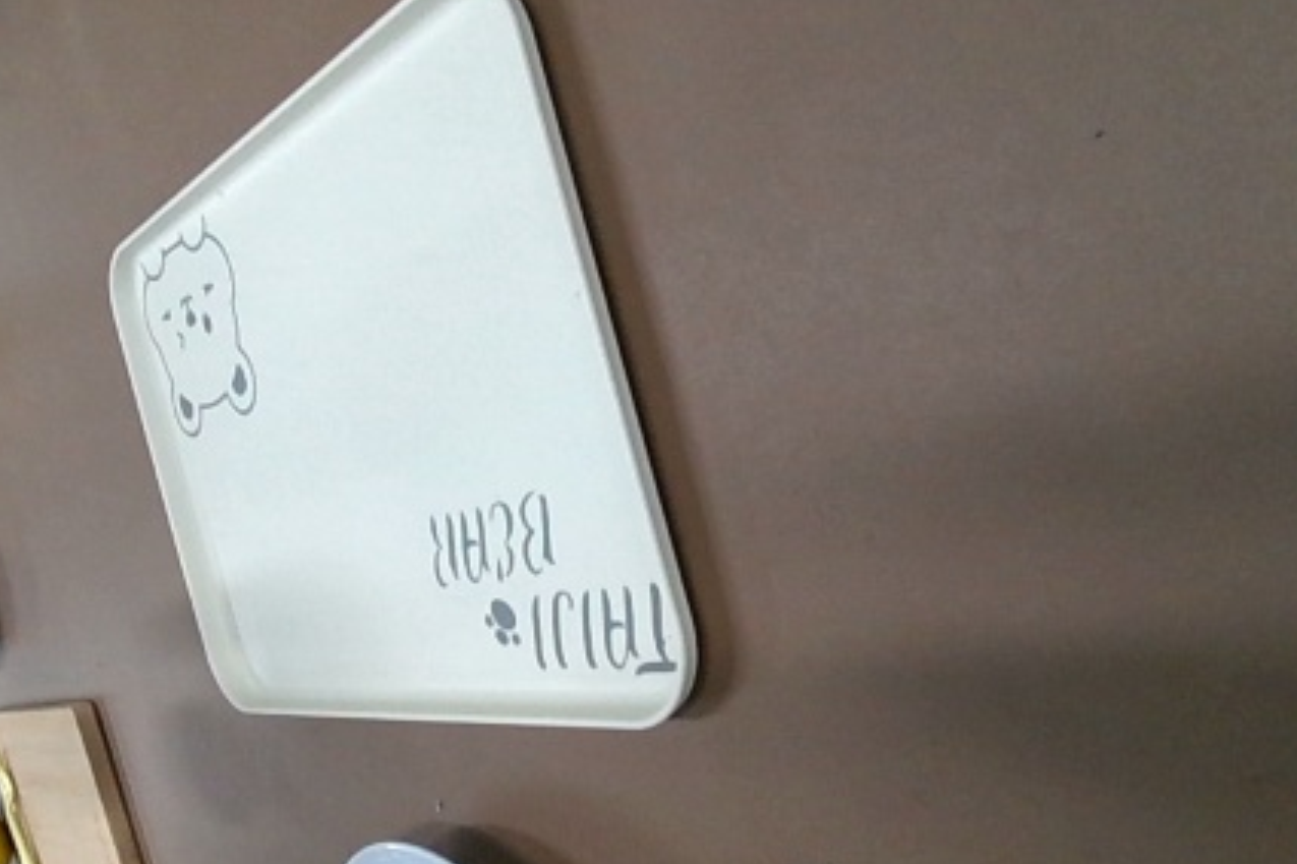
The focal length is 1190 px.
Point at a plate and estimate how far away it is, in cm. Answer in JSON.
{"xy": [370, 349], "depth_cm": 49.3}
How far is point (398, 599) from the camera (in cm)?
52.0
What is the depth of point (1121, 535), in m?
0.27
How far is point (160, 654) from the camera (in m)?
0.77
